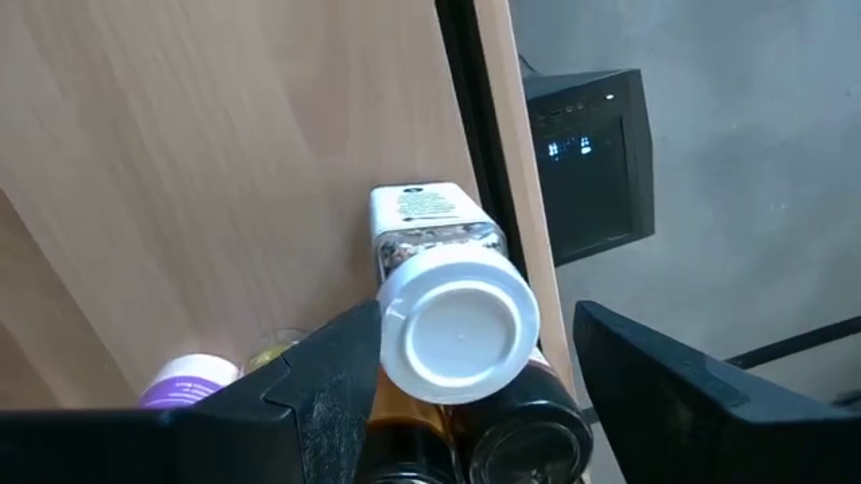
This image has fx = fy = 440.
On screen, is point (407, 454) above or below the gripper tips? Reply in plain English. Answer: Point (407, 454) appears below the gripper tips in the photo.
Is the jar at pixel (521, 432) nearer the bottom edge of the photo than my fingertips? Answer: Yes.
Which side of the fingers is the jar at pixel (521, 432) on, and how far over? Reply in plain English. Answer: Centering the tool tip on the jar at pixel (521, 432) calls for a sideways translation of 1.4 centimetres right.
